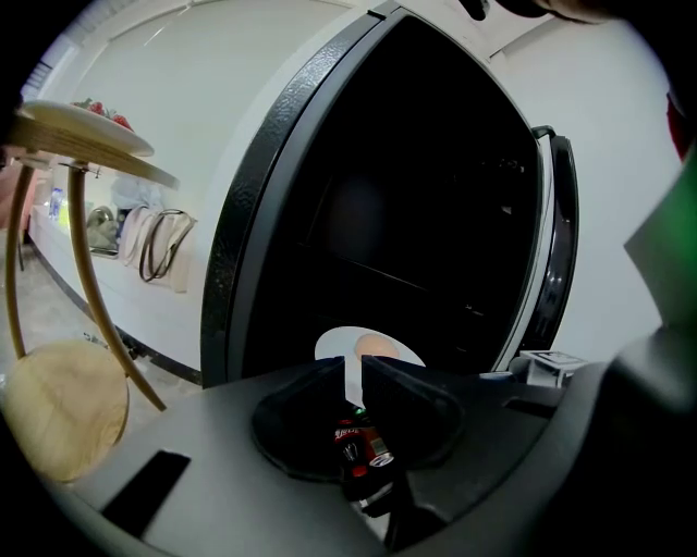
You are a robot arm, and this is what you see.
depth of point column 396, row 277 relative to point column 253, row 158, how much more
Answer: From the viewpoint, point column 396, row 277 is farther than point column 253, row 158 by approximately 374 millimeters.
Judge whether point column 316, row 215 lies more than 500 millimeters away from the camera. (Y/N)
Answer: N
Compared to point column 283, row 195, how much farther from the lens is point column 356, row 239?
Answer: The range offset of point column 356, row 239 beyond point column 283, row 195 is 324 millimeters.
depth from camera for point column 235, row 209
Answer: The camera sees point column 235, row 209 at a depth of 75 millimeters.
What's the range from the camera to point column 266, row 251?
Answer: The depth of point column 266, row 251 is 85 millimeters.
Straight-line distance, point column 266, row 251 to point column 316, row 215?
Answer: distance from point column 266, row 251 to point column 316, row 215 is roughly 311 millimeters
